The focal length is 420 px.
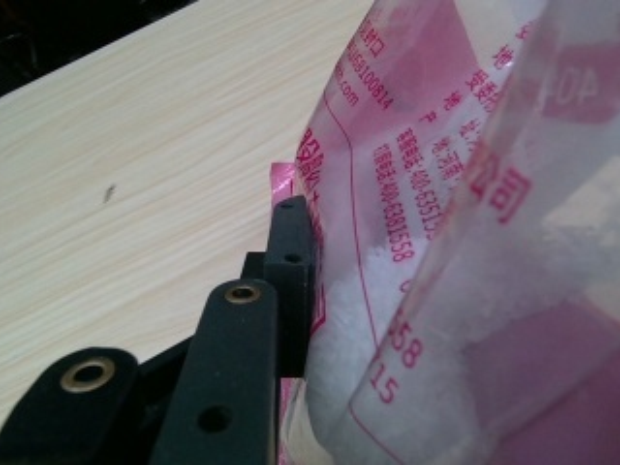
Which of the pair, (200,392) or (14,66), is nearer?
(200,392)

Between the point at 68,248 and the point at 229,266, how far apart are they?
0.11m

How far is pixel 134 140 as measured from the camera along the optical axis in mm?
302

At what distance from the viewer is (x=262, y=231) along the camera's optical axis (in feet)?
0.73

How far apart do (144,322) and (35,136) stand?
22.8 centimetres

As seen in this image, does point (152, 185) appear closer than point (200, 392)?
No

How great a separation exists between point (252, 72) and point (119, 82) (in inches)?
5.03

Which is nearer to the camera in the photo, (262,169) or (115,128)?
(262,169)

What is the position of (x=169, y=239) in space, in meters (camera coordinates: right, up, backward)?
(-0.079, -0.004, -0.238)

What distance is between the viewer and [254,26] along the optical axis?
0.35 m

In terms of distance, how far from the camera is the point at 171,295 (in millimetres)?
215

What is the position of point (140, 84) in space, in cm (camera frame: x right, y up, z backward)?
(-13.9, 12.2, -34.8)

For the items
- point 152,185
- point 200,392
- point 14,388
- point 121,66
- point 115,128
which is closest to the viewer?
point 200,392

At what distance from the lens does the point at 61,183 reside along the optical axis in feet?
0.97

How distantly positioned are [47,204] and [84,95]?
124 millimetres

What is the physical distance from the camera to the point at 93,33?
1.50 meters

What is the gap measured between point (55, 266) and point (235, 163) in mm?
122

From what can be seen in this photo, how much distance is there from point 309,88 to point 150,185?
4.83 inches

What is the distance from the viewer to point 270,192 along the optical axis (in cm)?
23.9

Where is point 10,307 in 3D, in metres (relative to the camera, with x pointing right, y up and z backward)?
(-0.170, -0.042, -0.240)

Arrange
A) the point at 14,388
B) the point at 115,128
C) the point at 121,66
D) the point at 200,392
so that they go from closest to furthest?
the point at 200,392, the point at 14,388, the point at 115,128, the point at 121,66

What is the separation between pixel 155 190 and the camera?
0.27 metres

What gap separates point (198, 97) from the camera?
31.3cm
